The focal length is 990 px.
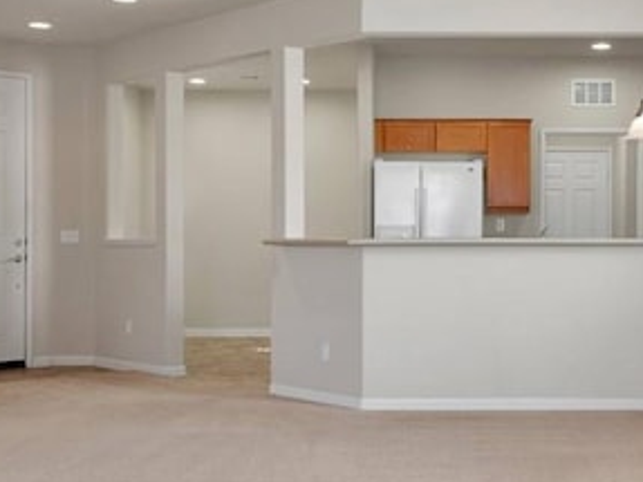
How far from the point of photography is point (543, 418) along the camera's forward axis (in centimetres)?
576

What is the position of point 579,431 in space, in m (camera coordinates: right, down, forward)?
(1.42, 1.05, 5.30)

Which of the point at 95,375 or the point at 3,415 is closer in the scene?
the point at 3,415

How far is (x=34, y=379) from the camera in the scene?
310 inches

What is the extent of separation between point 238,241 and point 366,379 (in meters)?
4.80

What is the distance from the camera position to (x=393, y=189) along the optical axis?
327 inches

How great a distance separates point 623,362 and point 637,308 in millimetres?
348

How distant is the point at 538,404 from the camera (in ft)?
19.8

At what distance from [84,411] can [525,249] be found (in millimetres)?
2909

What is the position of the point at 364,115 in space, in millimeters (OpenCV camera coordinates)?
(363, -1044, 8233)

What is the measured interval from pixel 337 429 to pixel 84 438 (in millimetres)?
1340

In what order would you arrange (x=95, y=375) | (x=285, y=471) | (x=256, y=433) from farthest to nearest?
(x=95, y=375) → (x=256, y=433) → (x=285, y=471)

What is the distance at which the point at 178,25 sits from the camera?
25.9 feet

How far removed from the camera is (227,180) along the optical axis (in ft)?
35.4

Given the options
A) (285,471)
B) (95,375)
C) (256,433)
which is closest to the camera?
(285,471)

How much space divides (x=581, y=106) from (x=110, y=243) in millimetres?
4259

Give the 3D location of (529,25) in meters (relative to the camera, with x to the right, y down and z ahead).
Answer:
(1.32, -1.37, 6.15)

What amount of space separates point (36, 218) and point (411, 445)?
15.8ft

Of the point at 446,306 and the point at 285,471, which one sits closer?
the point at 285,471

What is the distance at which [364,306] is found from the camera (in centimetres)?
617

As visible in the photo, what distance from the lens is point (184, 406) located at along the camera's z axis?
6425mm

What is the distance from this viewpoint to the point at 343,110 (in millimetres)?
10541
